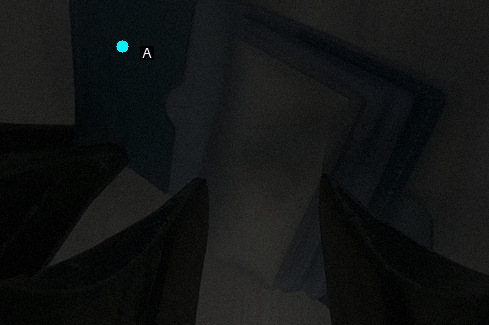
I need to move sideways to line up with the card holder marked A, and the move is 6.3 centimetres to the left.
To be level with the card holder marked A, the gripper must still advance 6.8 centimetres.
